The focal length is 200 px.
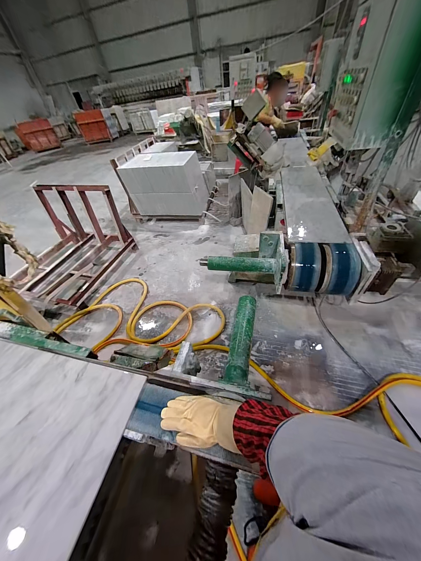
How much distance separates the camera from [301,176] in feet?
5.069

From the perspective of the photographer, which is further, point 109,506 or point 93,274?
point 93,274

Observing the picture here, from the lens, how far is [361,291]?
98.8 centimetres

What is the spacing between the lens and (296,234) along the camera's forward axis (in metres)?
1.060

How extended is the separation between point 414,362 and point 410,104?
1.397 metres

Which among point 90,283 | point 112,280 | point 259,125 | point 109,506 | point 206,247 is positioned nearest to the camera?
point 109,506

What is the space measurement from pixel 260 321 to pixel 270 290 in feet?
1.018

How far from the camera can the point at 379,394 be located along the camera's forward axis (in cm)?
111.4

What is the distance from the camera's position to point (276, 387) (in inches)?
47.03

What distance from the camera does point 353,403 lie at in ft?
3.678

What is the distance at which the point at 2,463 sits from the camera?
1.600 ft

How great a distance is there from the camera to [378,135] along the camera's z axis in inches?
31.38

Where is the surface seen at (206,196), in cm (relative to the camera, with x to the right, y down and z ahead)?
(-5.9, -112.7, 261.9)

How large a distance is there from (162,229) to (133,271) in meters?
0.778

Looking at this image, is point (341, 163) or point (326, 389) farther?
point (341, 163)

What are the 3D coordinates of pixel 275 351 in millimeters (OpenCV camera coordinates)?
(454, 496, 1364)

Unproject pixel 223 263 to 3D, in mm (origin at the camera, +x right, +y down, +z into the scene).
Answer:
(74, -100, 1144)

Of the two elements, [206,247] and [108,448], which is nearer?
[108,448]

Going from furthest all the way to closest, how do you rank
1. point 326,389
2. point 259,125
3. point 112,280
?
1. point 112,280
2. point 259,125
3. point 326,389

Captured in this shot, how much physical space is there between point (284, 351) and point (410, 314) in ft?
3.340

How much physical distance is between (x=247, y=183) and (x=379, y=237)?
1.465 meters

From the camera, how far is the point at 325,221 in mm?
1127

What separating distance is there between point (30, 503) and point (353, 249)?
1.378m
